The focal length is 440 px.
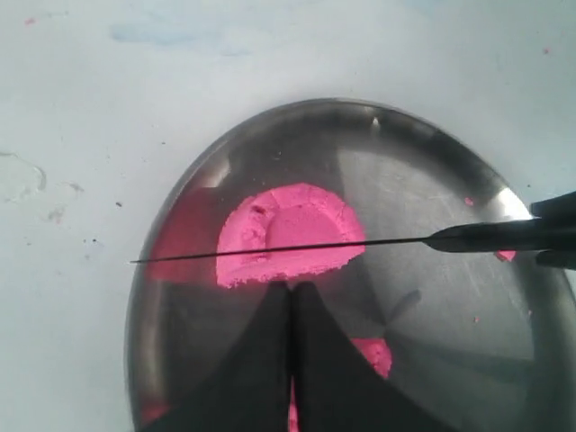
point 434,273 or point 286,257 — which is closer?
point 286,257

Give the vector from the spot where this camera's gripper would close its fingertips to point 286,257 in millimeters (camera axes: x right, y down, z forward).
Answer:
(-2, -4, 81)

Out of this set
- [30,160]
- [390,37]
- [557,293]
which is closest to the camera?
[30,160]

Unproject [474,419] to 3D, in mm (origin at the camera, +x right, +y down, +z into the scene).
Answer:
(100, 119, 239)

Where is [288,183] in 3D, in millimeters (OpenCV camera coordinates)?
(1, -7, 248)

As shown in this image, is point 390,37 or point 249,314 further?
point 390,37

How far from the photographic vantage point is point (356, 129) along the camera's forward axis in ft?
0.900

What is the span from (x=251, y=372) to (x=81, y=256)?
0.149 m

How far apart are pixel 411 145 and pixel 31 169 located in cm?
21.4

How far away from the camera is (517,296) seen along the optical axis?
0.280m

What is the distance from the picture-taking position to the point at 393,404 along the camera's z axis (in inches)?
2.58

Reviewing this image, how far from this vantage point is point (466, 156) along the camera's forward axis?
0.292 metres

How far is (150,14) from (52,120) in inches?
3.47

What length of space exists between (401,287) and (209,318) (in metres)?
0.112

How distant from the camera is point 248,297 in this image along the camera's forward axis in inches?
8.47

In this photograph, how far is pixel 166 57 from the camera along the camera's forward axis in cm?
25.2

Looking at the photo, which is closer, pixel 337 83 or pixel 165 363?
pixel 165 363

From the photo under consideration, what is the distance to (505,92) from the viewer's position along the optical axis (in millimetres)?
356

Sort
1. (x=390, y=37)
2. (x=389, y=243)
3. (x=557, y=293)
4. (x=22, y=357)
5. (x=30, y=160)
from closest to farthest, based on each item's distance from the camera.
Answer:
(x=22, y=357), (x=30, y=160), (x=389, y=243), (x=557, y=293), (x=390, y=37)

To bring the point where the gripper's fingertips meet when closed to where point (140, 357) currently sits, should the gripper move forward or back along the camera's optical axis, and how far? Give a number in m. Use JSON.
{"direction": "forward", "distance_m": 0.063}

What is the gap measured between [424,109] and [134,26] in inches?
7.73

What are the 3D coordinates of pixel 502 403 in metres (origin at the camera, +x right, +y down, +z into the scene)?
(0.120, 0.115, 0.249)

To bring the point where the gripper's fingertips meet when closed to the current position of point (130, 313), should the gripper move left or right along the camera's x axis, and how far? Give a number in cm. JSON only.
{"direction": "left", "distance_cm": 6.7}

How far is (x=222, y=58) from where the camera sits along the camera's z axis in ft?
0.874

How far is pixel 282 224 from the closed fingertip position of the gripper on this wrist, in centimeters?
8.8

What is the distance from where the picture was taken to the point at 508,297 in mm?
278

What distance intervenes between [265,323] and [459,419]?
195mm
